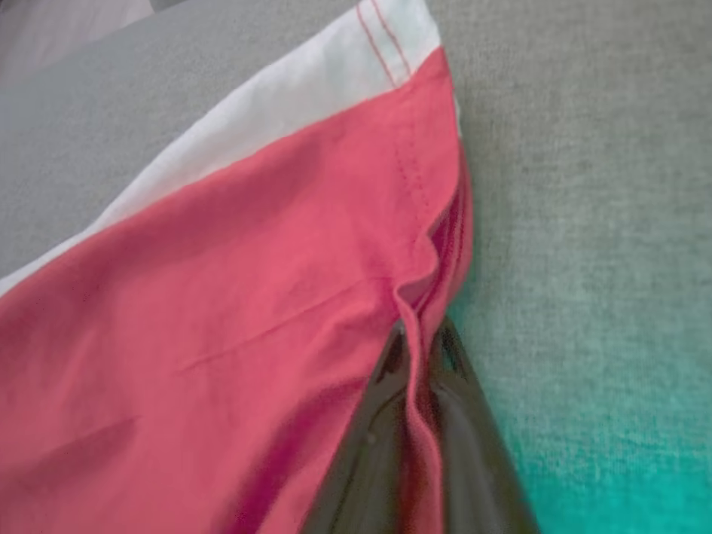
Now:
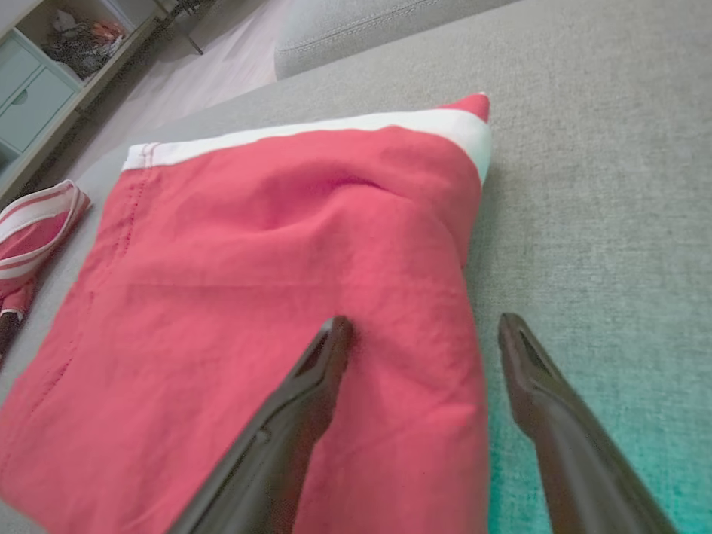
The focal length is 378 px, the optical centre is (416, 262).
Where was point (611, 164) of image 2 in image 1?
[543, 246]
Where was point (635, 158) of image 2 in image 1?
[576, 238]
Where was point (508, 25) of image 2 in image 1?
out of view
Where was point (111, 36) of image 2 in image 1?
out of view
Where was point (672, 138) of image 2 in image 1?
[628, 206]
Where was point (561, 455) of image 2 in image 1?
on the gripper
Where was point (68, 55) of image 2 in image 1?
out of view
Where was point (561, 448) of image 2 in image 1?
on the gripper
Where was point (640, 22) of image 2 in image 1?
out of view
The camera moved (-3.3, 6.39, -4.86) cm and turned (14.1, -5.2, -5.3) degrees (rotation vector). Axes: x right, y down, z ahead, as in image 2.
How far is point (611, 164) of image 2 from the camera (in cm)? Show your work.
Same point in image 1: (543, 246)
Lens distortion: small
Without the rotation = (543, 246) rotated by (-14.1, 5.2, 5.3) degrees = (583, 356)
Disparity in y = 356 - 164 = 192 px
Pixels from centre = 356 - 262 = 94 px
Depth = (focal length * move down - pixels from centre * move ahead) / disparity = (378 * 6.39 - 94 * (-4.86)) / 192 = (2415.42 - (-456.84)) / 192 = 2872.26 / 192 = 15.0 cm
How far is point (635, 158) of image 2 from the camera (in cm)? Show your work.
Same point in image 1: (576, 238)
Lens distortion: small
Without the rotation = (576, 238) rotated by (-14.1, 5.2, 5.3) degrees = (619, 351)
Disparity in y = 351 - 158 = 193 px
Pixels from centre = 351 - 262 = 89 px
Depth = (focal length * move down - pixels from centre * move ahead) / disparity = (378 * 6.39 - 89 * (-4.86)) / 193 = (2415.42 - (-432.54)) / 193 = 2847.96 / 193 = 14.8 cm
